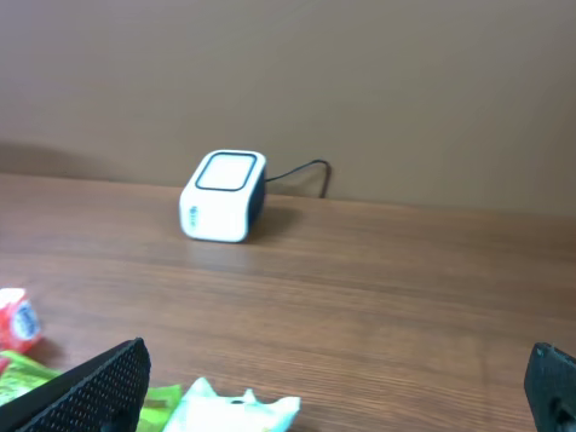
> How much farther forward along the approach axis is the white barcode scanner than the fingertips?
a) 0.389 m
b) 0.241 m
a) 0.389 m
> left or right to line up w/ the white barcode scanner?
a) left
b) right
a) left
